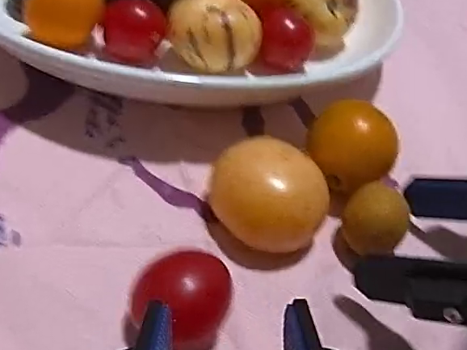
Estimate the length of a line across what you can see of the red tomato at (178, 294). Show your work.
Physical size ≈ 2.7 cm
Endpoints: (140, 275), (224, 318)
Size in pixels = √((224 - 140)² + (318 - 275)²) = 94 px
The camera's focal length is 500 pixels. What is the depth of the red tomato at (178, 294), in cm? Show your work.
Distance from the camera = focal length × physical size / size in pixels = 500 × 2.7 / 94 = 14.4 cm
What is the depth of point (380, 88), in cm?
26.0
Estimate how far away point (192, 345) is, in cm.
13.8
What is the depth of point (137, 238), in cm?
17.1
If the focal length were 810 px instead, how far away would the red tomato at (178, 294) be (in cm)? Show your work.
Distance from the camera = focal length × physical size / size in pixels = 810 × 2.7 / 94 = 23.3 cm
